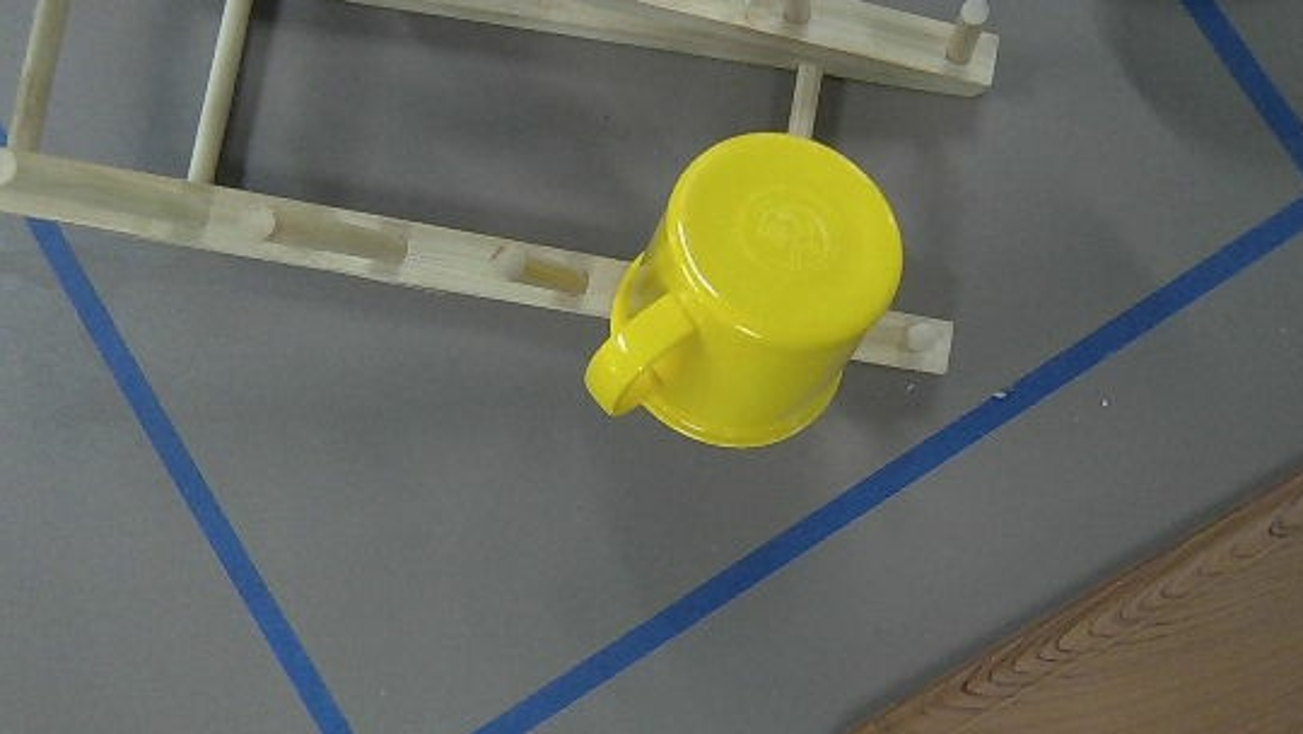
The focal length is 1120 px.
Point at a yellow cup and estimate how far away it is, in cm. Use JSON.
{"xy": [746, 290], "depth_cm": 28.9}
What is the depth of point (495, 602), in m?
0.40
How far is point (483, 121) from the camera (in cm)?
41.3
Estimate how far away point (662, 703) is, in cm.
39.5
